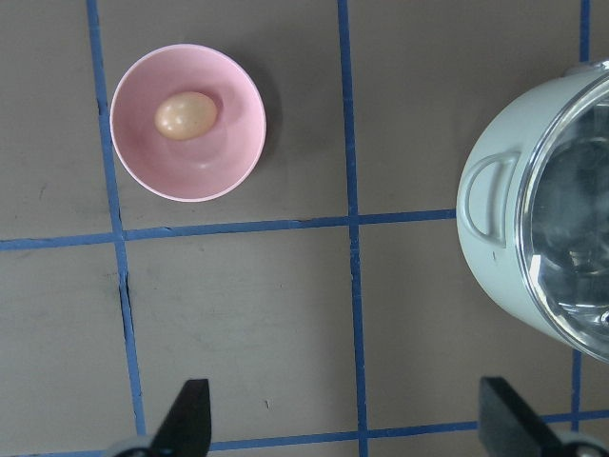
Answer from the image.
> For a straight-on approach to the egg seen at x=186, y=114, what lateral and vertical repositioning does the gripper need first? Reply in plain English.
To aim the arm at the egg seen at x=186, y=114, jog it 4.9 inches to the left and 5.4 inches up.
> remaining gripper advance to the egg seen at x=186, y=114? Reply in plain English.
The remaining forward travel before the fingers are even with the egg seen at x=186, y=114 is 10.3 inches.
